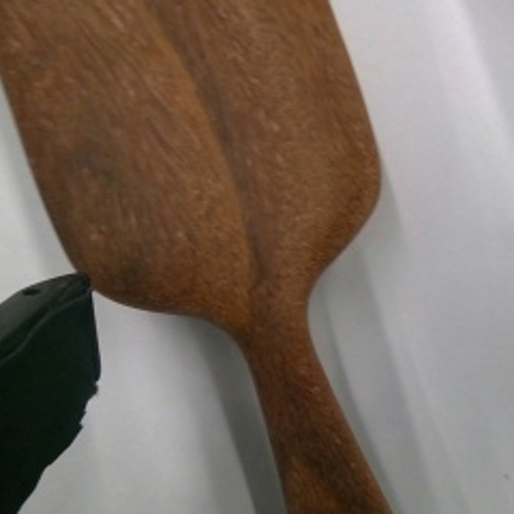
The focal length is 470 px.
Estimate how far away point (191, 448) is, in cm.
13.3
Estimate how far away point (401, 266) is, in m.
0.14
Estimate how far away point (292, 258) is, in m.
0.10
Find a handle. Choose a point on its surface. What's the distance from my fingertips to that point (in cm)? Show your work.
Where the fingertips would meet: pixel (320, 283), depth ≈ 11.2 cm
Handle: pixel (330, 485), depth ≈ 10.4 cm
Ahead = object depth - fingertip depth = 10.4 - 11.2 = -0.8 cm
Right of the fingertips ≈ 0.2 cm
Down from the fingertips ≈ 4.5 cm
Total distance = sqrt(ahead^2 + right^2 + down^2) = sqrt((-0.8)^2 + 0.2^2 + 4.5^2) = 4.6 cm
